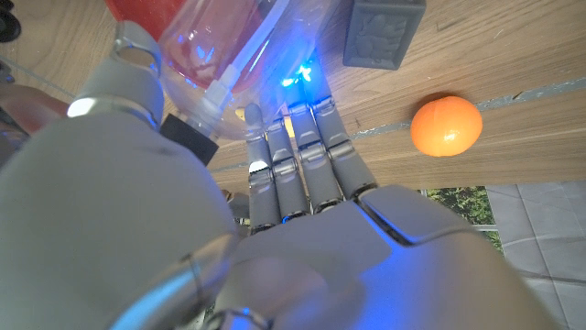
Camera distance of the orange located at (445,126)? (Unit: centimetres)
25.5 centimetres
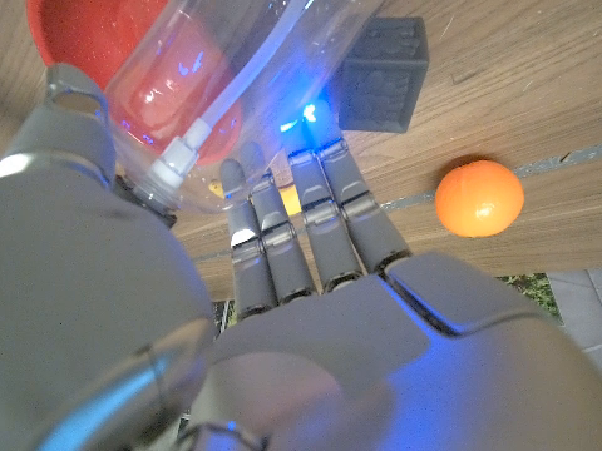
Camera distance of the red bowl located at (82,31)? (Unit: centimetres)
20.3 centimetres
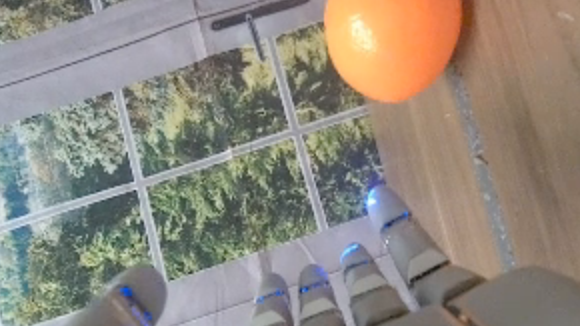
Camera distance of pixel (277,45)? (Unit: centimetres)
57.6 centimetres
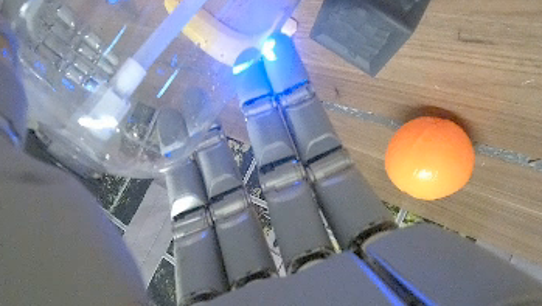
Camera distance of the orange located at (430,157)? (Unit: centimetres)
32.6 centimetres
